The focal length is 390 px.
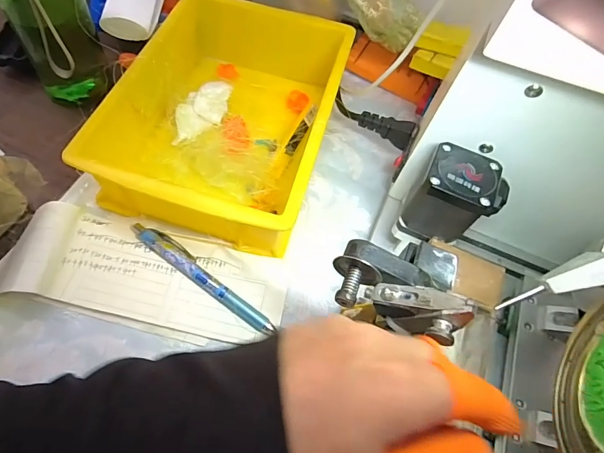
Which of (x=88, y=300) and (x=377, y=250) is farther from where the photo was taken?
(x=88, y=300)

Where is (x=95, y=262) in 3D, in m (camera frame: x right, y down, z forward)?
(-0.166, 0.029, 0.301)

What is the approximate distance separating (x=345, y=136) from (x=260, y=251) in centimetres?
16.2

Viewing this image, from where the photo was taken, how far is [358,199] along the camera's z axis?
14.72 inches

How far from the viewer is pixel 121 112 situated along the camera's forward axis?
1.013 feet

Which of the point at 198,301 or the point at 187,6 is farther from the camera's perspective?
the point at 187,6

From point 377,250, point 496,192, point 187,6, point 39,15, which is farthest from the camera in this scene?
point 187,6

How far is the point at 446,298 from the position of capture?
0.597 feet

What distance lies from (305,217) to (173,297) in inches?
5.19

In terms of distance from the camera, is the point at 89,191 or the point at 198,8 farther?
the point at 198,8

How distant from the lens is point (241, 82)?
41.4 cm

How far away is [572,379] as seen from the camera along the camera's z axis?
20.9 centimetres

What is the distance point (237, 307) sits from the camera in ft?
0.972

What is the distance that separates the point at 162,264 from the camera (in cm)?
31.3

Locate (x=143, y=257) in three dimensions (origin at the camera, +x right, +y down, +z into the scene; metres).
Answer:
(-0.131, 0.025, 0.313)

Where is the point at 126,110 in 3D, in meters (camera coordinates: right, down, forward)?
(-0.149, -0.099, 0.314)

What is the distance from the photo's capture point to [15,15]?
30.3 cm

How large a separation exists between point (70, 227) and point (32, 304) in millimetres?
63

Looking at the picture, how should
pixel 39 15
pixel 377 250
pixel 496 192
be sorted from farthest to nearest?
pixel 39 15 → pixel 496 192 → pixel 377 250

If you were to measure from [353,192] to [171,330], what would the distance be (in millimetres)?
202

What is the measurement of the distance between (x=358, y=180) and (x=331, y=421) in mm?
279

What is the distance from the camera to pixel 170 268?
0.312m

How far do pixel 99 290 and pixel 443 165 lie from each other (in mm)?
265
